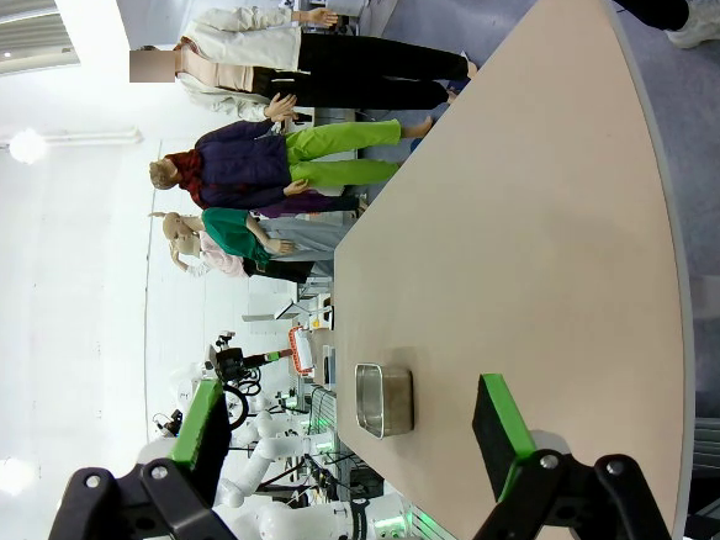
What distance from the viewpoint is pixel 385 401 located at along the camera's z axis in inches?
27.03

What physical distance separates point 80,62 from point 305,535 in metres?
4.273

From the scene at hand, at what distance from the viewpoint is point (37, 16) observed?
2847mm

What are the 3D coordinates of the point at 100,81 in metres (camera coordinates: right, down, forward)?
(-2.700, -1.959, 3.822)

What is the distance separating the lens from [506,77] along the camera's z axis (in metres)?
0.453

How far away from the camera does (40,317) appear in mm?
4088

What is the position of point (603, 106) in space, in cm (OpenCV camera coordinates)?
(19.9, -13.3, 31.1)

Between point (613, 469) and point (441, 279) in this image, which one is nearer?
point (613, 469)

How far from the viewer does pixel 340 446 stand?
2.177m

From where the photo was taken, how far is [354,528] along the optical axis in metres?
1.053

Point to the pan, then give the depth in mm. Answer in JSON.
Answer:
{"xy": [382, 398], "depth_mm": 687}

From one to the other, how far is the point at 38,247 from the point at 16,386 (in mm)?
1617

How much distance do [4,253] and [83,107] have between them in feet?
6.294

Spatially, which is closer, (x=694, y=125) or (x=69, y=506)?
(x=69, y=506)

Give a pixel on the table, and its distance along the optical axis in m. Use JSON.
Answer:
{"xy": [518, 213], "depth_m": 0.441}

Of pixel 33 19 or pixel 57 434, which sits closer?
pixel 33 19

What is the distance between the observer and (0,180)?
4.087 meters

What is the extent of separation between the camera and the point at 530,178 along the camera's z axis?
419 mm

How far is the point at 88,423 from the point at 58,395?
1.513 ft
